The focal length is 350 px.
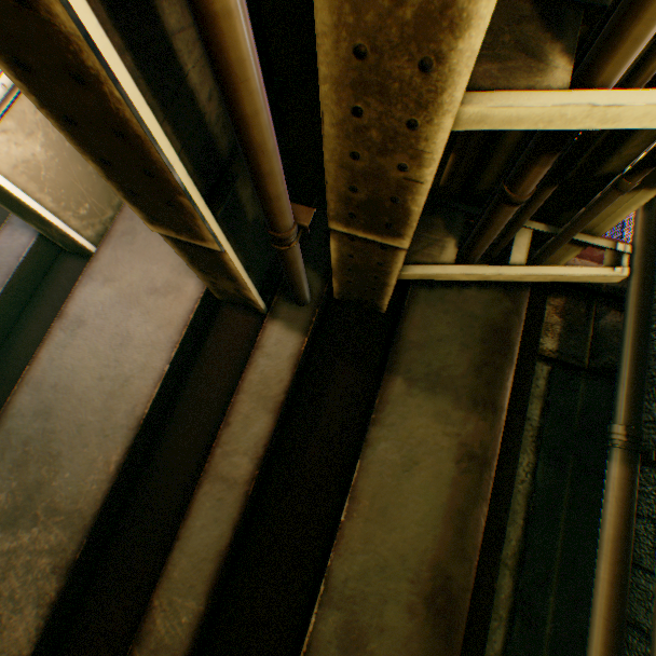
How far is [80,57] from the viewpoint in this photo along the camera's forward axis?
54.3 inches

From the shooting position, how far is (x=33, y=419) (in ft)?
12.1

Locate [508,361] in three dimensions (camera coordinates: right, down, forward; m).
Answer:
(1.95, 0.37, 3.75)

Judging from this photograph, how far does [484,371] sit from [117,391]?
13.0ft

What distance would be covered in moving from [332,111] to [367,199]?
2.13ft

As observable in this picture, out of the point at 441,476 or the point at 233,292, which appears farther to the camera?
the point at 233,292

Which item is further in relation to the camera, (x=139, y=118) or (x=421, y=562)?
(x=421, y=562)

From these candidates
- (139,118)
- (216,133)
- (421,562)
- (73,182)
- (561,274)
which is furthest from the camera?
(73,182)

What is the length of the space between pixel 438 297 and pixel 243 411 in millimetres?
2488

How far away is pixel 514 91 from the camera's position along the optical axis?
1747mm

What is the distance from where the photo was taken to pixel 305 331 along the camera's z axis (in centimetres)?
385

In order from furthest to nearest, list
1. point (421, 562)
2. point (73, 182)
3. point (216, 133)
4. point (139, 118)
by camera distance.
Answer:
point (73, 182), point (421, 562), point (216, 133), point (139, 118)

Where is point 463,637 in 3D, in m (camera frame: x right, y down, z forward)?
(1.33, 3.04, 3.41)

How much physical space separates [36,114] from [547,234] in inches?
209

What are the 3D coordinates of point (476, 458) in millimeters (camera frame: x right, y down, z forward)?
(1464, 1284, 3420)

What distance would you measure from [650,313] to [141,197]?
14.3 feet

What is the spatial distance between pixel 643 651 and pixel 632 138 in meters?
3.86

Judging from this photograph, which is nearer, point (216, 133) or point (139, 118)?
point (139, 118)

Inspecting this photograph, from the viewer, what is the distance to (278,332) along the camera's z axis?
386 centimetres

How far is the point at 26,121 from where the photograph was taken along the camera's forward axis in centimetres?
331

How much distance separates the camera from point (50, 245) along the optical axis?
4.53 m

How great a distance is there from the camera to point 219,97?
238cm

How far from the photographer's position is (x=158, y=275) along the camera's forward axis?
4.15 metres
